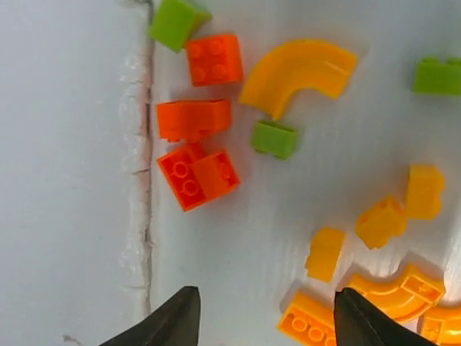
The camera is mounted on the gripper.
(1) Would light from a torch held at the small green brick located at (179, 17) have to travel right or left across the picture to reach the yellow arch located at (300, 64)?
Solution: Right.
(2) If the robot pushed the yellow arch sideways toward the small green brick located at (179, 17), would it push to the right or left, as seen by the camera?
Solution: Left.
